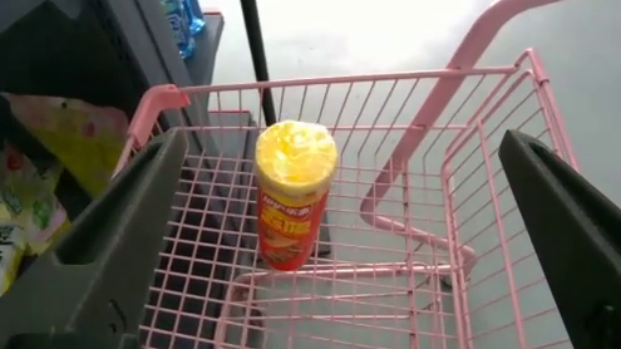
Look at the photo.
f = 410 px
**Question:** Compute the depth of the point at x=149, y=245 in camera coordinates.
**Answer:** Roughly 9.8 centimeters

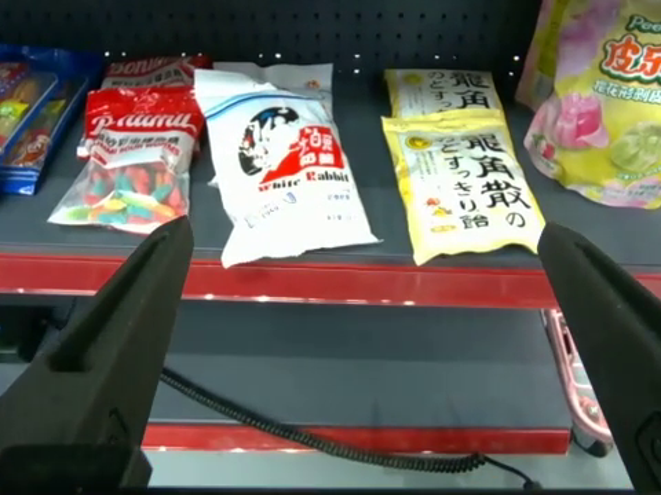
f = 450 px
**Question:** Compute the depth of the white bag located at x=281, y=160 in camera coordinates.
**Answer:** Roughly 34.9 centimeters

